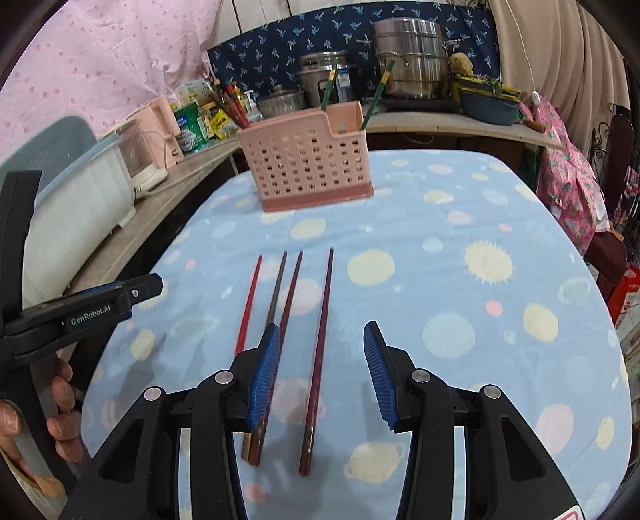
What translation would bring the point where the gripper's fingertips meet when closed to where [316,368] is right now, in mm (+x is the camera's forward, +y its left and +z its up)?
(69, 5, -47)

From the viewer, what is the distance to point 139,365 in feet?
0.743

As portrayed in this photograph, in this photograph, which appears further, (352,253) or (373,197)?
(373,197)

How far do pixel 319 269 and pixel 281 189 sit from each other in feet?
0.541

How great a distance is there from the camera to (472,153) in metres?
0.448

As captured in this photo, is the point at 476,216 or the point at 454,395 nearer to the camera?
the point at 454,395

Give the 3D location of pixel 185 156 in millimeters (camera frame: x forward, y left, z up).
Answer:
(705, 475, 393)

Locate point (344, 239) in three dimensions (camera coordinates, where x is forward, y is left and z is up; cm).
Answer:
(30.7, -2.8, 3.7)

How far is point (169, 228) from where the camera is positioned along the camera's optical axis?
52.5 centimetres

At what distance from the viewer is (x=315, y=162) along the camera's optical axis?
333mm

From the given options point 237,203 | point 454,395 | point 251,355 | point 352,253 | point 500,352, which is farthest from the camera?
point 237,203

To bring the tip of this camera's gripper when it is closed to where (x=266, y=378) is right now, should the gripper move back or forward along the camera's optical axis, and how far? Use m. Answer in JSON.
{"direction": "back", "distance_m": 0.042}

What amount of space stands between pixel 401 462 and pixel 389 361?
11.5 centimetres

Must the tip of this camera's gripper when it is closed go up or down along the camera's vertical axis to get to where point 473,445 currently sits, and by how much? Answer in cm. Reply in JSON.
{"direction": "down", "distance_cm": 1.8}

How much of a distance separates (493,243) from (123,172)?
0.640 meters

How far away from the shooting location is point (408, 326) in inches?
8.12

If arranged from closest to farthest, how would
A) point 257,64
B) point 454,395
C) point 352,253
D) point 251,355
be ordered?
point 454,395 < point 251,355 < point 352,253 < point 257,64

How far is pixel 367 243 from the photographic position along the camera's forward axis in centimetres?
29.3

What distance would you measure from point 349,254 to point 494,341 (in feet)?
0.603

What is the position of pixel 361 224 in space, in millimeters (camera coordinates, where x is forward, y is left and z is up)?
(320, -52, 58)

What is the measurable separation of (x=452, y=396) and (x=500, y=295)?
0.192 metres

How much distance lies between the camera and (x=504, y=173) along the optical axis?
367 mm

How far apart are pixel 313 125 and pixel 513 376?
0.360 metres

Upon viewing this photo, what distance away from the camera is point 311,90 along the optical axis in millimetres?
770

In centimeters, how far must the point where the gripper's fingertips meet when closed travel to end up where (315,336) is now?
9.5

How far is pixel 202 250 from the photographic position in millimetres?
361
